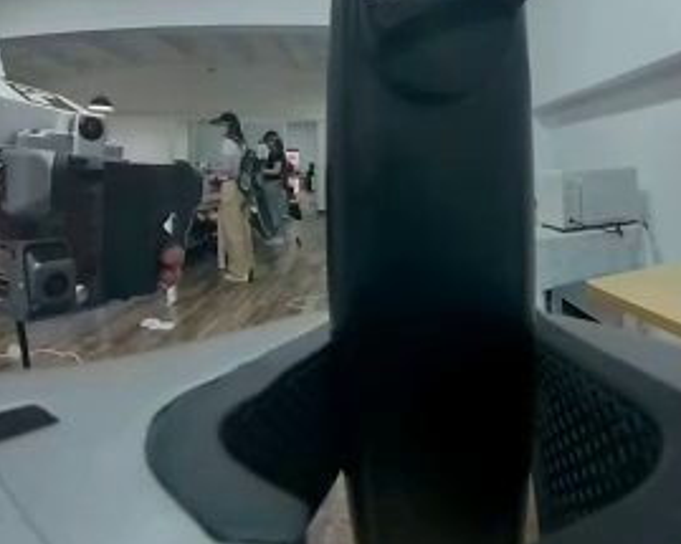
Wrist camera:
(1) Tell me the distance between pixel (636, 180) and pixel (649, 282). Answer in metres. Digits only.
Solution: 0.83
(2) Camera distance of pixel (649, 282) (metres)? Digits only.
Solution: 0.93
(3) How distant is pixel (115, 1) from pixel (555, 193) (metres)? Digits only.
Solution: 3.79
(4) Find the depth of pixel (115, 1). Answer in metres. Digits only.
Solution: 2.71
